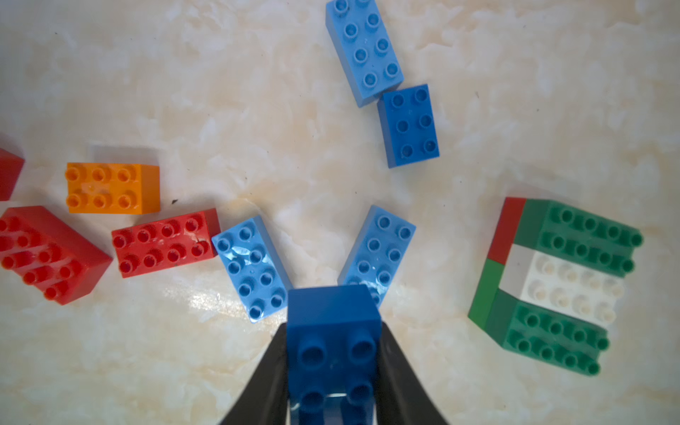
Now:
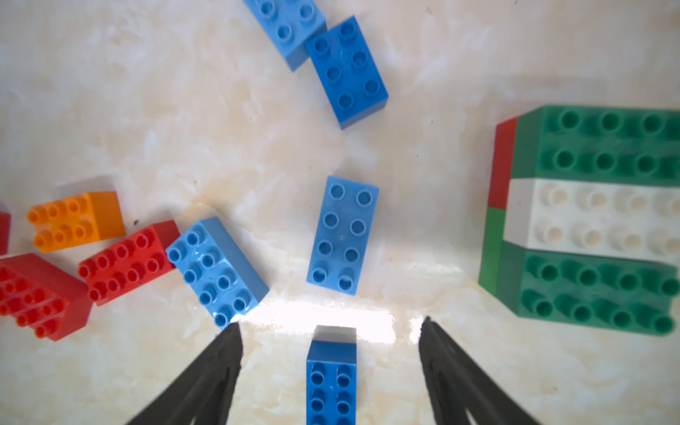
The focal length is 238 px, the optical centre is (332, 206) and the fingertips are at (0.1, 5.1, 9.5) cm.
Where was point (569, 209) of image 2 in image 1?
[553, 278]
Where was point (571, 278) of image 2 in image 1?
[545, 327]
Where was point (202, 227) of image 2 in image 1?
[254, 224]
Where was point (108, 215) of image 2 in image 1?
[150, 189]
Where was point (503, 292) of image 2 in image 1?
[492, 328]
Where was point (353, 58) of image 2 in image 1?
[420, 119]
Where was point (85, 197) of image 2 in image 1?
[136, 169]
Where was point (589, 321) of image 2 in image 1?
[550, 359]
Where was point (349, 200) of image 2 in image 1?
[392, 232]
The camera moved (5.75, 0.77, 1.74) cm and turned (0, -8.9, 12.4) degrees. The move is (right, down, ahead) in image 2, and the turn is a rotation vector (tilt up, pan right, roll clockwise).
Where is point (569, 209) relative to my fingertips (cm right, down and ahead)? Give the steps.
In image 1: (553, 278)
Lens distortion: small
With the camera's turn undone = (553, 278) rotated by (0, 8.9, -12.4) degrees = (647, 229)
Shift in x = 647 - 569 = 78 px
Pixels from centre = 647 - 332 = 315 px
Depth = (focal length * move right - pixels from centre * move ahead) / shift = (238 * 5.75 - 315 * 1.74) / 78 = (1368.5 - 548.1) / 78 = 820.4 / 78 = 10.5 cm
Right of the camera = (x - centre x) * depth / focal length = (569 - 332) * 10.5 / 238 = 10.5 cm
Down from the camera = (y - centre y) * depth / focal length = (209 - 206) * 10.5 / 238 = 0.1 cm
Offset = (right, down, depth) - fingertips = (10.5, 0.1, 10.5) - (0.1, 5.1, 9.5) = (10.4, -5.0, 1.0) cm
Would the fingertips close on that exact spot? no
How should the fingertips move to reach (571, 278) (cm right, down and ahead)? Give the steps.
In image 1: (545, 327)
Lens distortion: small
With the camera's turn undone = (545, 327) rotated by (0, 8.9, -12.4) degrees = (650, 288)
Shift in x = 650 - 571 = 79 px
Pixels from centre = 650 - 332 = 318 px
Depth = (focal length * move right - pixels from centre * move ahead) / shift = (238 * 5.75 - 318 * 1.74) / 79 = (1368.5 - 553.32) / 79 = 815.18 / 79 = 10.3 cm
Right of the camera = (x - centre x) * depth / focal length = (571 - 332) * 10.3 / 238 = 10.3 cm
Down from the camera = (y - centre y) * depth / focal length = (278 - 206) * 10.3 / 238 = 3.1 cm
Offset = (right, down, depth) - fingertips = (10.3, 3.1, 10.3) - (0.1, 5.1, 9.5) = (10.2, -2.0, 0.8) cm
Would the fingertips close on that exact spot? no
